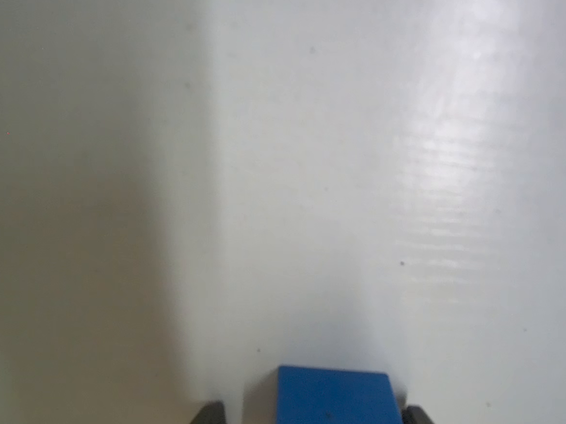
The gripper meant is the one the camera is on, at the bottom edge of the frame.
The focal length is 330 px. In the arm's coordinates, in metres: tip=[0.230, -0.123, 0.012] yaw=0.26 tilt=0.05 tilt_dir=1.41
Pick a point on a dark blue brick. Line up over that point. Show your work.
Dark blue brick: pixel (340, 418)
Spot straight below the gripper: (312, 421)
Offset right in the image ≈ 0.006 m
Offset up in the image ≈ 0.016 m
Image right, in the arm's axes = (cos(yaw), sin(yaw)) = (cos(0.26), sin(0.26)) = (0.966, 0.257)
Image up, in the arm's axes = (-sin(yaw), cos(yaw)) = (-0.257, 0.966)
Move = offset right × image right + offset up × image up = 0.006 × (0.966, 0.257) + 0.016 × (-0.257, 0.966) = (0.002, 0.017) m
New position = tip + move = (0.230, -0.123) + (0.002, 0.017) = (0.232, -0.106) m
Distance to move = √(0.002² + 0.017²) = 0.017 m
Lined up already (within 0.02 m)? 0.017 < 0.02, so yes
